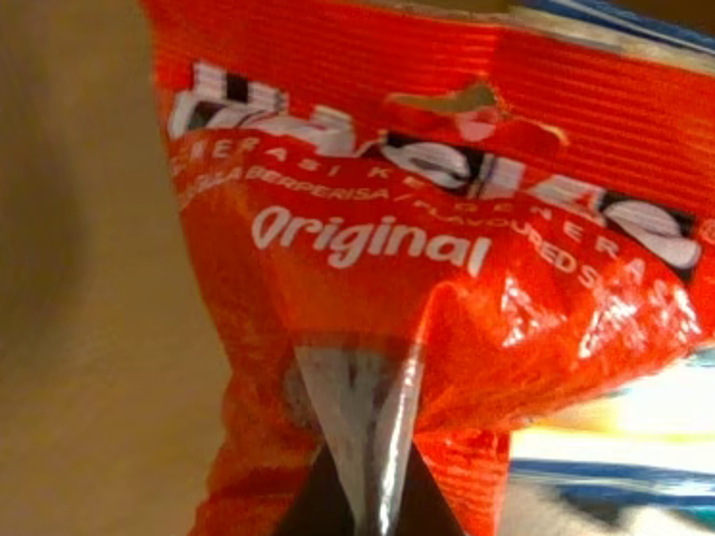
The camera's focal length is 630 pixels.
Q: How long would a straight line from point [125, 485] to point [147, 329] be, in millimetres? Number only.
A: 60
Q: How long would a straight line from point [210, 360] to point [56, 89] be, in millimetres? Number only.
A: 127
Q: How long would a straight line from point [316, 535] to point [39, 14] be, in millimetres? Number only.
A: 262
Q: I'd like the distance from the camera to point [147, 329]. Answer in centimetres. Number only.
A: 25.1
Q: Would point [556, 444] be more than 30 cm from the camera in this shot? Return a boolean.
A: False
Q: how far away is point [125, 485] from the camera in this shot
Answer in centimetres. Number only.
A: 24.5
